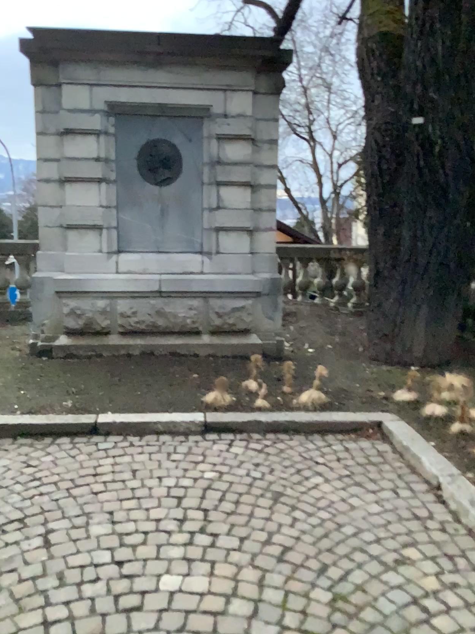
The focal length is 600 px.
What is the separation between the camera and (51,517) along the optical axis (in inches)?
116

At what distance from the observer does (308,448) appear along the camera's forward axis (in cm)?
386

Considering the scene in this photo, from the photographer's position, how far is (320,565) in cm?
262

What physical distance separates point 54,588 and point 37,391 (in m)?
2.24

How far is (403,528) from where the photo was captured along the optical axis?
117 inches

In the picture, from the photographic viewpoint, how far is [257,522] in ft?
9.63

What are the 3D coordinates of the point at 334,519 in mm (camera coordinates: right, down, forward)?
(477, 1000, 3012)

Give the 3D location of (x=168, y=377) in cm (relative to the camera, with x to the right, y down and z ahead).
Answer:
(-55, 48, 481)

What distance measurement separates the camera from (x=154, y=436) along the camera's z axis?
396 cm

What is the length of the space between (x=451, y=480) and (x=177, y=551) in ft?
4.93

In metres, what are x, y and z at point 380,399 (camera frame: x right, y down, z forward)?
(1.04, 0.61, 4.44)

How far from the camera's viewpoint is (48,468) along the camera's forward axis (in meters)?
3.47

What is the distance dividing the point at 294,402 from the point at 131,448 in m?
1.28

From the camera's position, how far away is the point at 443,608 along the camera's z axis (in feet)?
7.81

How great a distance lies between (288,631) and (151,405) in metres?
2.31

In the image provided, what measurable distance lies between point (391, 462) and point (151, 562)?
5.62 ft

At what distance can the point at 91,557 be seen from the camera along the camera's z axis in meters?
2.61
